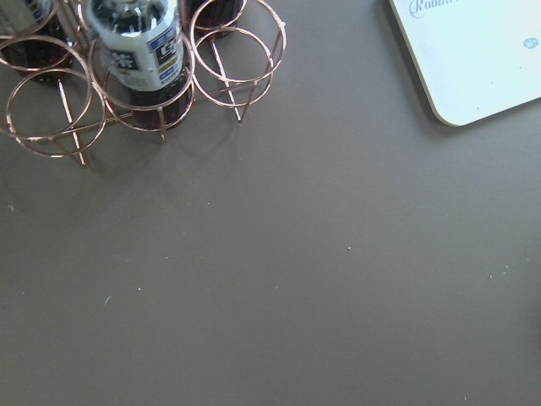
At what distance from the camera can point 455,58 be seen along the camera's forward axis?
53.7 centimetres

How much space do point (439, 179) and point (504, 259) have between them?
13.6 centimetres

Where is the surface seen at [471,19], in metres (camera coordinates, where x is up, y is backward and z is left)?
(0.262, -0.551, -0.282)

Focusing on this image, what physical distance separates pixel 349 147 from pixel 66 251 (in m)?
0.343

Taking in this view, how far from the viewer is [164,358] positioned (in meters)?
0.416

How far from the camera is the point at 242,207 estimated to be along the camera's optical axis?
1.486 ft

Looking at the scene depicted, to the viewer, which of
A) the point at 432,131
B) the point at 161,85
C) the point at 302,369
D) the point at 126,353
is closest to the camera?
the point at 161,85

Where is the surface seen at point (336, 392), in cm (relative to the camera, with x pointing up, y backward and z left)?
(-21.3, -44.9, -7.5)

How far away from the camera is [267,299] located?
0.446m

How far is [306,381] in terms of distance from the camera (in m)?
0.443

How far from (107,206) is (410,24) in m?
0.451

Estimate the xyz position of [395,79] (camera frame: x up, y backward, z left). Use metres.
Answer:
(0.165, -0.514, -0.163)

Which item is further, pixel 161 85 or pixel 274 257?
pixel 274 257

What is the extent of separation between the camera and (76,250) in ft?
1.349

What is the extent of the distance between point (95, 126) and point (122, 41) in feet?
0.590

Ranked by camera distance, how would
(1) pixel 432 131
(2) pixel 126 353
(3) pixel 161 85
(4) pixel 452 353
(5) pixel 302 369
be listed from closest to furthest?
(3) pixel 161 85
(2) pixel 126 353
(5) pixel 302 369
(4) pixel 452 353
(1) pixel 432 131

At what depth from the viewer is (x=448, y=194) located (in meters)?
0.509

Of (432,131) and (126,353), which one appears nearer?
(126,353)

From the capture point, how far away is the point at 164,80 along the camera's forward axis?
33.4cm

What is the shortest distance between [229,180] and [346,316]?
21.0 cm

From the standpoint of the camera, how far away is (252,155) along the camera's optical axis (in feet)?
1.519

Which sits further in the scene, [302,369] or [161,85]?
[302,369]

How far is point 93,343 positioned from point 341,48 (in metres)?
0.450
